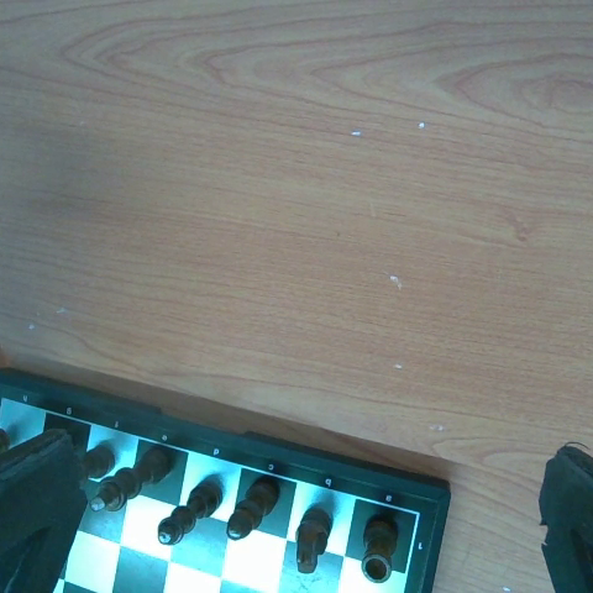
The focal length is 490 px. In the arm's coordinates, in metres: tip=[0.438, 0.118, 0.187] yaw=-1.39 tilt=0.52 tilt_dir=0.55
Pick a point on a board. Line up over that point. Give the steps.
Board: at (117, 555)
Spot straight below the gripper: (380, 369)
Error right in the picture ≈ -0.148 m
Error up in the picture ≈ -0.110 m
Picture right, in the arm's axes = (cos(yaw), sin(yaw)) = (cos(-1.39), sin(-1.39)) = (0.180, -0.984)
Picture up, in the arm's axes = (-sin(yaw), cos(yaw)) = (0.984, 0.180)
Move = error right × picture right + error up × picture up = -0.148 × (0.180, -0.984) + (-0.110) × (0.984, 0.180) = (-0.135, 0.126) m
New position = tip + move = (0.438, 0.118) + (-0.135, 0.126) = (0.303, 0.244) m
Distance to move = √((-0.135)² + 0.126²) = 0.185 m
Lined up already (within 0.02 m)? 0.185 ≥ 0.02, so no
